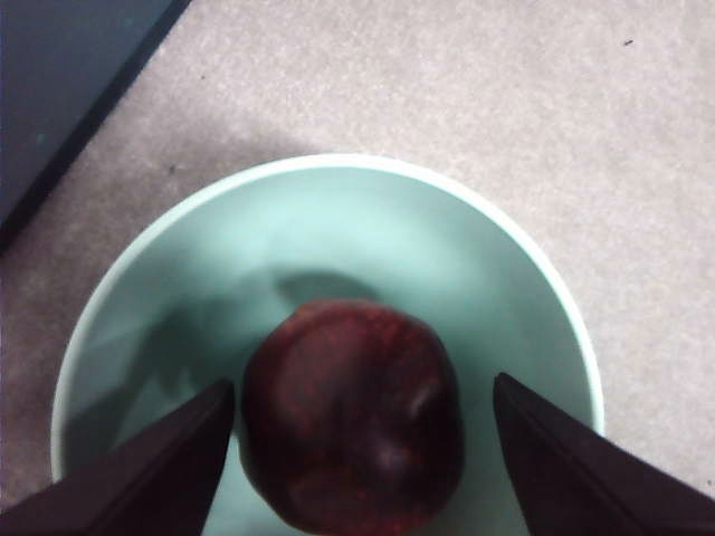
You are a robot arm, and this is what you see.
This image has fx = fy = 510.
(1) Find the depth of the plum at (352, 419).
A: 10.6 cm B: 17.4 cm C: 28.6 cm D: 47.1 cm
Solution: A
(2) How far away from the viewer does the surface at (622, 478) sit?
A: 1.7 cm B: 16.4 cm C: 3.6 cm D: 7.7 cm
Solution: D
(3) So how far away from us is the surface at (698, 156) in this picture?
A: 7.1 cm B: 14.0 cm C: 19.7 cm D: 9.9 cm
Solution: C
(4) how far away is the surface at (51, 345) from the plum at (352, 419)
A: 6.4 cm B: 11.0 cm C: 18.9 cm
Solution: B
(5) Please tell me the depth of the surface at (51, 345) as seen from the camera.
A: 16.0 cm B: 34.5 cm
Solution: A
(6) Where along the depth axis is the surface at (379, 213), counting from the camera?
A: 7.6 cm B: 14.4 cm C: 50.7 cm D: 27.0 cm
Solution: B
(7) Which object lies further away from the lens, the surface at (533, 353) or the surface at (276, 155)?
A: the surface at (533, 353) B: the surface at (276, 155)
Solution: B
